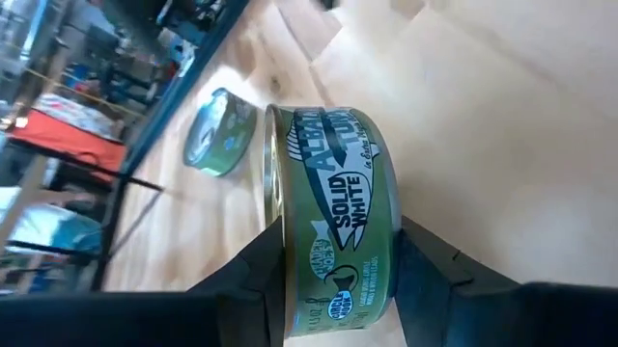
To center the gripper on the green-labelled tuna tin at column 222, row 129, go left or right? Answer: left
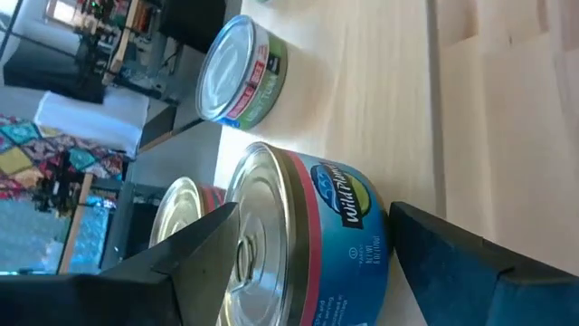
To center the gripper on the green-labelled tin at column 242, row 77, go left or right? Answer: left
